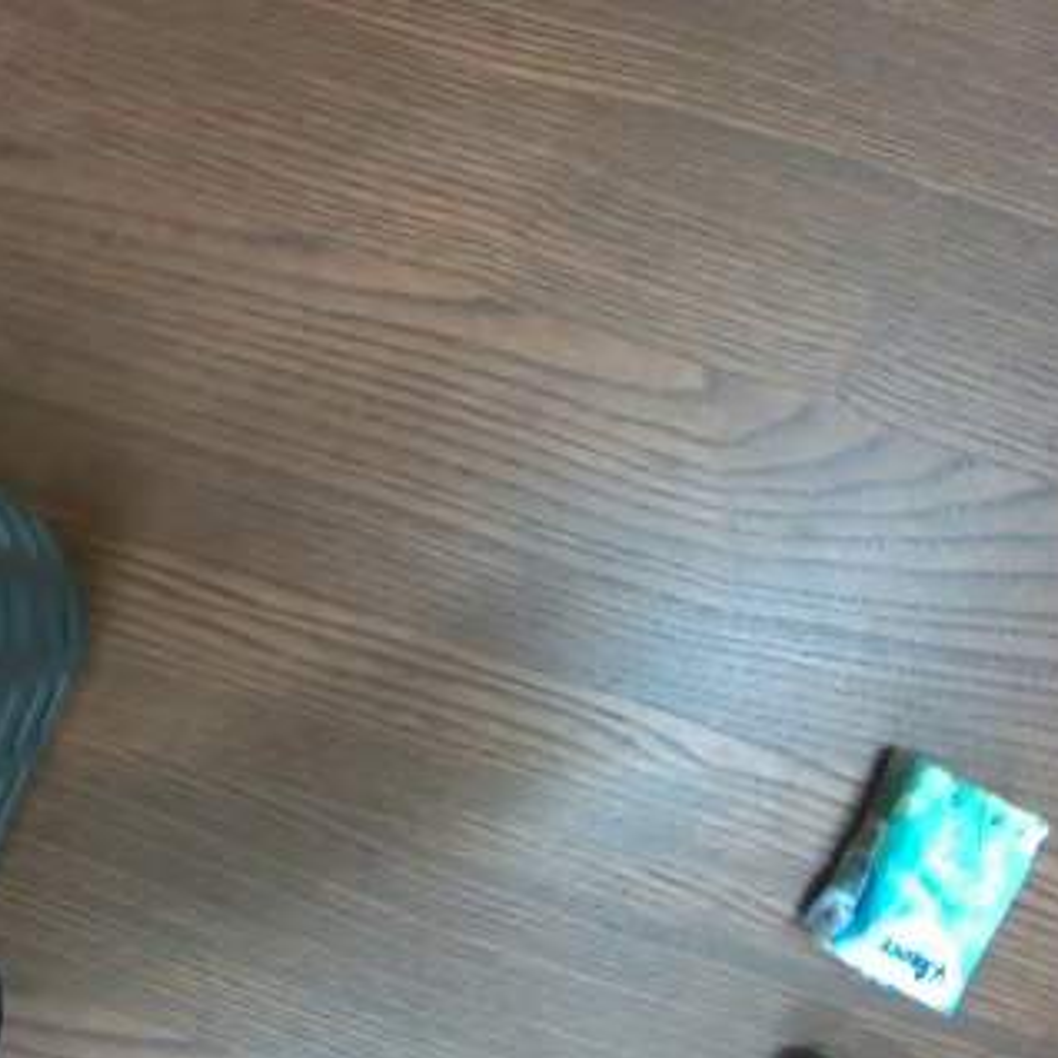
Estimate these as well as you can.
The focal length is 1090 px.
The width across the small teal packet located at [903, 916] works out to 5.3 cm.
